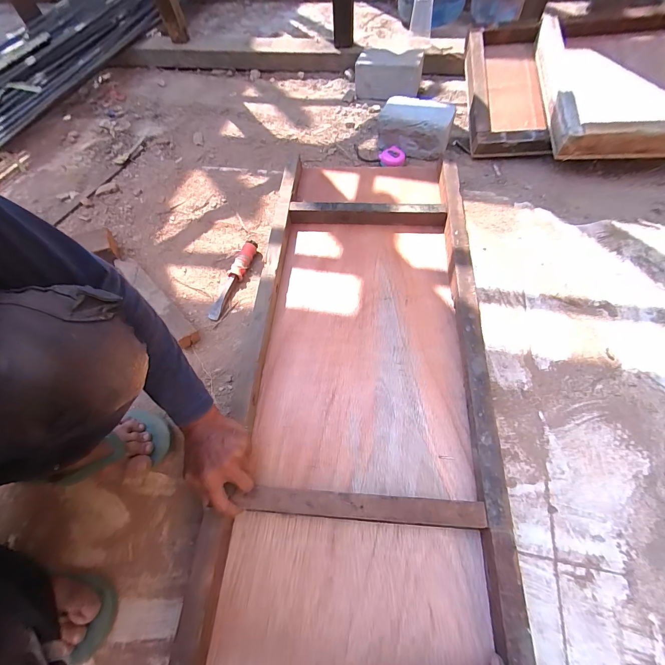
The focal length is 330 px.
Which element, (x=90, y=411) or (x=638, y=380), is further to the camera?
(x=638, y=380)

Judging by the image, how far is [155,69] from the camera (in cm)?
136.3

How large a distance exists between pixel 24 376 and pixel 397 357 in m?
0.49

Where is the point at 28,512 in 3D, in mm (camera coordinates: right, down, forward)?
(-477, 282, 512)

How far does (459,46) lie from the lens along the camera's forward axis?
109.8 cm

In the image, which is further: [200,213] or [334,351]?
[200,213]

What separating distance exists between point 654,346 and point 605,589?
41.3cm

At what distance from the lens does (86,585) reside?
451mm

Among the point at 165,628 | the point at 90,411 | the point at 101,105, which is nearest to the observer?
the point at 90,411

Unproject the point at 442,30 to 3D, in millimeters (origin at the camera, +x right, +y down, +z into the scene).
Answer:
(463, -1264, 1365)

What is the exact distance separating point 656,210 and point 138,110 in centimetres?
161.1

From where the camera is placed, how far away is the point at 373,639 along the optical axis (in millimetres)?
401

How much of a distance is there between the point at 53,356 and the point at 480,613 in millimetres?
547

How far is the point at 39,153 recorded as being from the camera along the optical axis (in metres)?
1.06

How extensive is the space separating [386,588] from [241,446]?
265 mm

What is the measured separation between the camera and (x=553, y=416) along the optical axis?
1.768 ft

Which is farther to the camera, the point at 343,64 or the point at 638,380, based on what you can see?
the point at 343,64

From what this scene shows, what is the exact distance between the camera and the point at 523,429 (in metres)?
0.53

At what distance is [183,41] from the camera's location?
1331mm

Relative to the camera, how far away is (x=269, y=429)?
53.6 centimetres

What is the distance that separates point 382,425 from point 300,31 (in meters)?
1.81

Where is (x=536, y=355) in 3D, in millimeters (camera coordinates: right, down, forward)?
(371, 42, 593)

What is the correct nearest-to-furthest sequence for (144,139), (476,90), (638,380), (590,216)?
(638,380)
(590,216)
(476,90)
(144,139)
